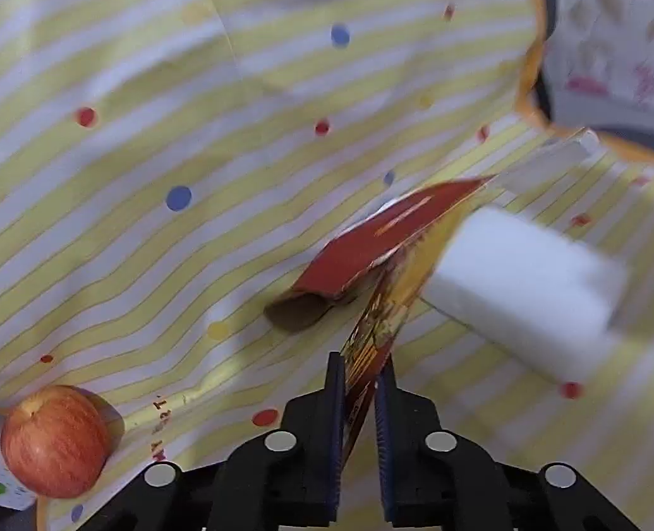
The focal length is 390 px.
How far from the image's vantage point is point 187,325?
23.3 centimetres

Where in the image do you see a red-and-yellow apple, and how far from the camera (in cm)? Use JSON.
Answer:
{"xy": [55, 438], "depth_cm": 17.5}

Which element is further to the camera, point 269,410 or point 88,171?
point 269,410

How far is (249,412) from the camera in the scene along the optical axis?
8.15 inches

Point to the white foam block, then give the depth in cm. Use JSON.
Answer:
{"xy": [524, 294], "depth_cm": 16.8}

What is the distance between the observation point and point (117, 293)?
0.641ft

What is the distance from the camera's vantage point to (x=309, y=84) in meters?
0.209

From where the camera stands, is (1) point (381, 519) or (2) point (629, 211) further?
(2) point (629, 211)

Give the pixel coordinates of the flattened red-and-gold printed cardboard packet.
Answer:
[391,250]

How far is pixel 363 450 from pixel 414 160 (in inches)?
8.56

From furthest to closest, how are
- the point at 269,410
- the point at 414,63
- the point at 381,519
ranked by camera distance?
the point at 414,63 → the point at 269,410 → the point at 381,519

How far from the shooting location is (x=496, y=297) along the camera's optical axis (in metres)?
0.172

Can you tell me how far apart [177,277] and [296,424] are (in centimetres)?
15.5

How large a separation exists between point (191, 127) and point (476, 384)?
0.621 ft

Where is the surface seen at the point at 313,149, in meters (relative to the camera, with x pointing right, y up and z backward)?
(-0.009, 0.071, -0.232)

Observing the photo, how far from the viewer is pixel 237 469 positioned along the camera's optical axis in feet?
0.224

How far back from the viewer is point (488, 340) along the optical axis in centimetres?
18.5

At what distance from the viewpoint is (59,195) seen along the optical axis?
156 millimetres

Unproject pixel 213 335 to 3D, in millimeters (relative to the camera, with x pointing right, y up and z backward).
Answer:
(-76, -46, -249)

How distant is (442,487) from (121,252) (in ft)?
0.613
